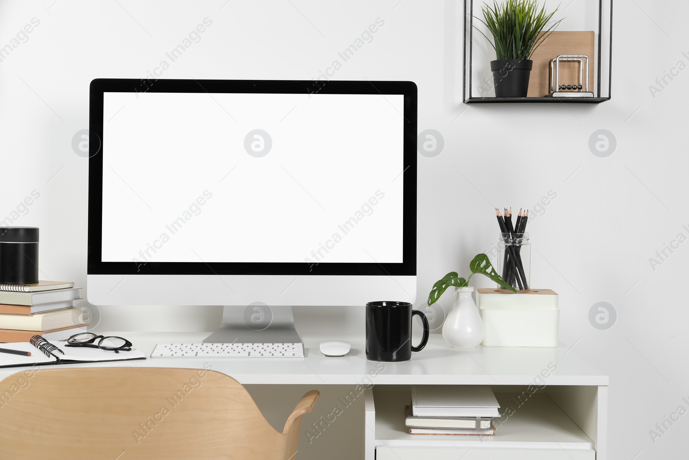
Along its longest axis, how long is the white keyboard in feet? 0.9 feet
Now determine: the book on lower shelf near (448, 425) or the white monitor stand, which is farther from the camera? The white monitor stand
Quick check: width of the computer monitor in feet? 2.1 feet
